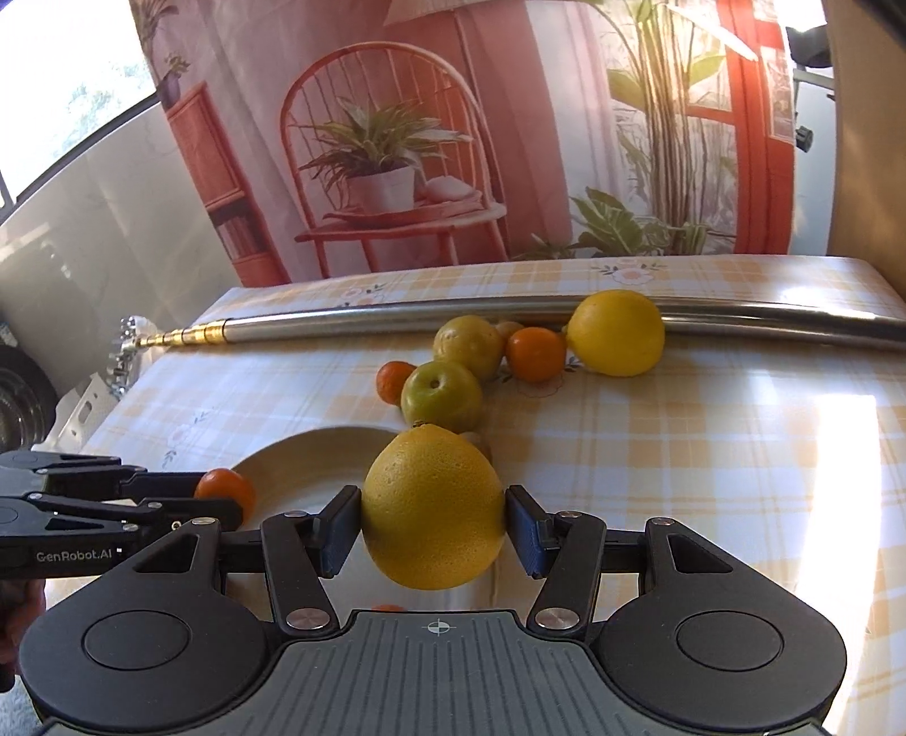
Prompt: Compute the depth of the lemon at (432,496) in camera coordinates. Use m. Tell me briefly.
Response: Its depth is about 0.120 meters.

Prompt: narrower than 0.09 meters, the lemon at (432,496)?
Response: yes

